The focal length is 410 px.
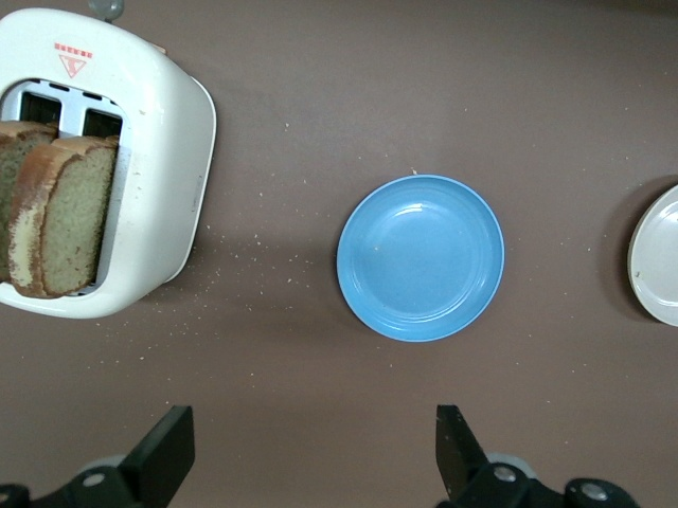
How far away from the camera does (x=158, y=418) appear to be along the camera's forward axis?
0.50m

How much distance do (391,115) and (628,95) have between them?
29.3 centimetres

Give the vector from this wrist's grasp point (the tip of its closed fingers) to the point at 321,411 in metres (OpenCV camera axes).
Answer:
(-0.017, 0.134, 0.362)

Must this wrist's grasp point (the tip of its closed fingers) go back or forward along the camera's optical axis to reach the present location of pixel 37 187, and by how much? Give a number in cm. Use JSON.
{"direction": "forward", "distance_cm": 6.3}

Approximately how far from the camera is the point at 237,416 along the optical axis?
515 mm

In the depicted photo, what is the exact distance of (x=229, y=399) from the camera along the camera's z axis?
0.51 m

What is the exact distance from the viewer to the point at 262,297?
489 mm

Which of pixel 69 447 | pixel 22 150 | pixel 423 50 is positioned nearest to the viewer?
pixel 22 150

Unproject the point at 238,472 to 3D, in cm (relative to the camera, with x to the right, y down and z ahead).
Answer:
(-13.5, 27.9, 53.1)

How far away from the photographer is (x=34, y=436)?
0.49 meters

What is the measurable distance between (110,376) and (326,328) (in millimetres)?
265

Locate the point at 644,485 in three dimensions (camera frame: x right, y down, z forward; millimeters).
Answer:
(449, 337, 607)

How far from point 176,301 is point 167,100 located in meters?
0.26

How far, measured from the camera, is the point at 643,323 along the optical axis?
553 millimetres

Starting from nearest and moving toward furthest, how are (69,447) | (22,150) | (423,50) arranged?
(22,150) → (423,50) → (69,447)

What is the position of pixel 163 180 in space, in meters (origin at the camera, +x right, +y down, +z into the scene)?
(-0.137, -0.060, 0.313)

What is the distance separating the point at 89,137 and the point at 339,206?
0.26 metres

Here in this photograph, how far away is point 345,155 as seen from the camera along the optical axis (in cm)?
46.9

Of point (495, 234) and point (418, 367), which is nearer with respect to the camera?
point (495, 234)

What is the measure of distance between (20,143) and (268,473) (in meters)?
0.46

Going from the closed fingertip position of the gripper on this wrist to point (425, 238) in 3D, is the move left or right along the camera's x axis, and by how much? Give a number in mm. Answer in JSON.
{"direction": "right", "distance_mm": 109}

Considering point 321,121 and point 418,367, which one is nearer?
point 321,121

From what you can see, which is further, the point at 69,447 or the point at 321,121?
the point at 69,447

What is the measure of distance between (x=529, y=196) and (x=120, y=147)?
44.2cm

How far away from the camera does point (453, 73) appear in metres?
0.47

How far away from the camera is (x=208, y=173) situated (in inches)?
17.83

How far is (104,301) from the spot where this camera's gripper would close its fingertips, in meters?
0.23
